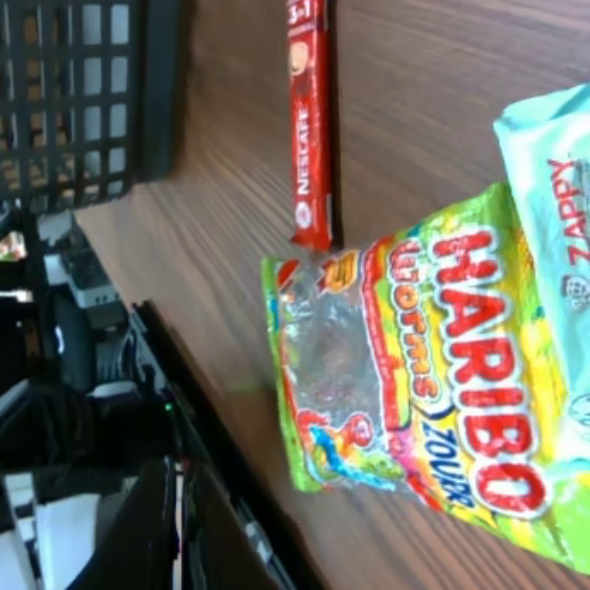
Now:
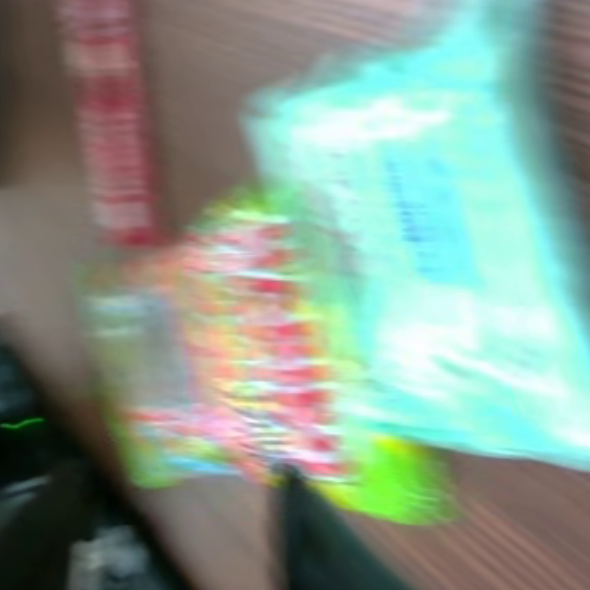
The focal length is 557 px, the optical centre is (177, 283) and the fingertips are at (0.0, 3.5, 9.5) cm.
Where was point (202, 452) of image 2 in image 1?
[368, 463]
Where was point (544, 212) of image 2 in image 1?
out of view
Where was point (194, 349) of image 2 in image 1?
[373, 357]
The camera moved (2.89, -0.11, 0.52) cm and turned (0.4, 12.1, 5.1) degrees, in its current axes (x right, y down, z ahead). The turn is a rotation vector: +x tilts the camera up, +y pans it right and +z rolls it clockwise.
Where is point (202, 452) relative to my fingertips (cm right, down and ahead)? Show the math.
Same point in image 1: (368, 463)
Lens distortion: small
Corrected for the turn = (368, 463) rotated by (-0.4, -12.1, -5.1) degrees = (258, 446)
Parallax in x = 258 - 202 = 56 px
Pixels from centre = 258 - 177 = 81 px
Depth = (focal length × move right - pixels from centre × move ahead) / parallax = (557 × 2.89 - 81 × 0.52) / 56 = (1609.73 - 42.12) / 56 = 1567.61 / 56 = 28.0 cm
Right of the camera = (x - centre x) × depth / focal length = (202 - 177) × 28.0 / 557 = 1.3 cm
Down from the camera = (y - centre y) × depth / focal length = (452 - 283) × 28.0 / 557 = 8.5 cm
Offset = (right, down, depth) - fingertips = (1.3, 8.5, 28.0) - (0.0, 3.5, 9.5) = (1.3, 5.0, 18.5) cm
Between the fingers? no
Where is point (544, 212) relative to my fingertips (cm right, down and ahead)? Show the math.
Same point in image 1: out of view, so can't triangulate
Estimated depth ≈ 14.6 cm
Right of the camera = (x - centre x) × depth / focal length = (544 - 177) × 14.6 / 557 = 9.6 cm
Down from the camera = (y - centre y) × depth / focal length = (212 - 283) × 14.6 / 557 = -1.9 cm
Offset = (right, down, depth) - fingertips = (9.6, -1.9, 14.6) - (0.0, 3.5, 9.5) = (9.6, -5.4, 5.1) cm
Between the fingers? no
